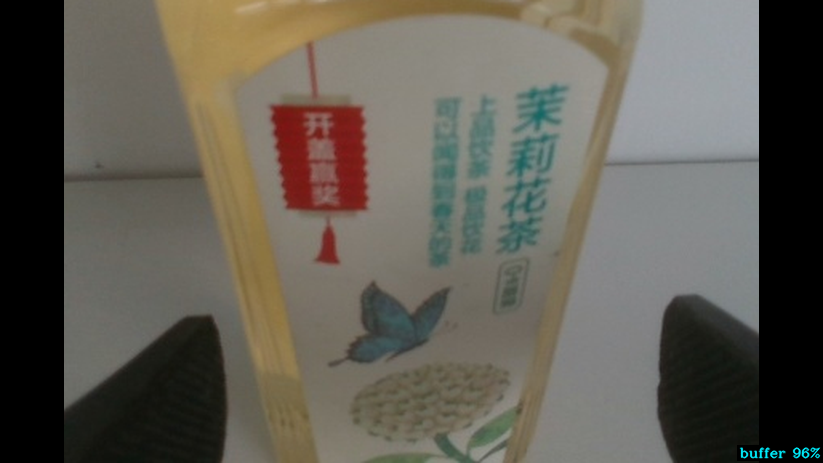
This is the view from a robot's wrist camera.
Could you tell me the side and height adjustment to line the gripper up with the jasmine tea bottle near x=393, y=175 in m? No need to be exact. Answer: Left by 0.01 m; up by 0.04 m
